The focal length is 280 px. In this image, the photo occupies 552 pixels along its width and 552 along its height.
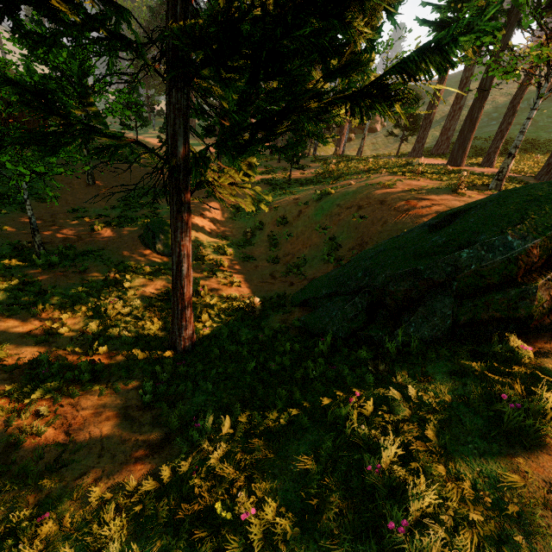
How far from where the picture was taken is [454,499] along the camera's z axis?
2.82 meters

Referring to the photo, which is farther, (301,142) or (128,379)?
(128,379)

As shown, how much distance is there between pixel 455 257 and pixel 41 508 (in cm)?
689

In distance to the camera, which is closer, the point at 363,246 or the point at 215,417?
the point at 215,417

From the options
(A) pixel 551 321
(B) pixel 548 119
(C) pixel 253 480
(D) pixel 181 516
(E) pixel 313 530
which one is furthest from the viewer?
(B) pixel 548 119

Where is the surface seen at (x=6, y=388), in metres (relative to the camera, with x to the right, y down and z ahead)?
(-5.16, 2.16, 5.29)

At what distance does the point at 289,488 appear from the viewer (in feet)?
10.9

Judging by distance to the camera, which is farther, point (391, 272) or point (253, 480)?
point (391, 272)

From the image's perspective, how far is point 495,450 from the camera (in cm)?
319

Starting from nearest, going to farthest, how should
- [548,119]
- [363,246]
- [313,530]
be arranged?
[313,530] → [363,246] → [548,119]

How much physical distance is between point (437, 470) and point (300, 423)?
5.94 feet

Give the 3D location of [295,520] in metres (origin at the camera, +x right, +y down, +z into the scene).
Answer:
(0.21, 2.65, 2.99)

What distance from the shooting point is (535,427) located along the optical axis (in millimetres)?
3123

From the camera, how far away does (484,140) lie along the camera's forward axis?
2911 centimetres

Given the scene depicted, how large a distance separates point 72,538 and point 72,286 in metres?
6.95

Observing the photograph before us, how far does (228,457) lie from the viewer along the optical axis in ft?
13.1

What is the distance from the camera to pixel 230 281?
10469mm

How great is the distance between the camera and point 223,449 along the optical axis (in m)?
4.12

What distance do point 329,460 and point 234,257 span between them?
993cm

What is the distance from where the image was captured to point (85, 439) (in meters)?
4.62

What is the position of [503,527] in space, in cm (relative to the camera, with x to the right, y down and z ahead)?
(217, 240, 263)

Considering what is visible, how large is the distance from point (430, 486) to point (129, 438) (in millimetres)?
4478

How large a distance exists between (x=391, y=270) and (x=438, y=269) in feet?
2.83
